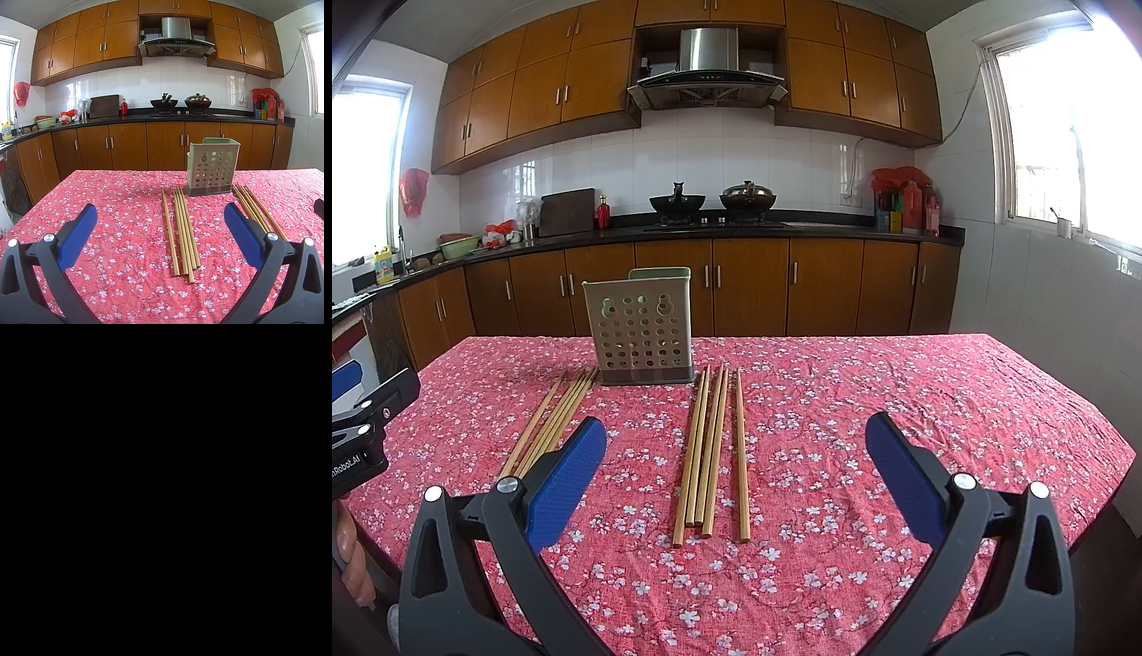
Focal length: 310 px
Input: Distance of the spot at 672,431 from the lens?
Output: 315 mm.
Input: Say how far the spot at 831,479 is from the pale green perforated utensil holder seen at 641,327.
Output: 276 mm.
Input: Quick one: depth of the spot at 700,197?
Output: 1589 mm.
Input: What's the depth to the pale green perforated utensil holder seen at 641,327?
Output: 376 mm.
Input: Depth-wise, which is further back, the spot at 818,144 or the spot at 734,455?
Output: The spot at 818,144.
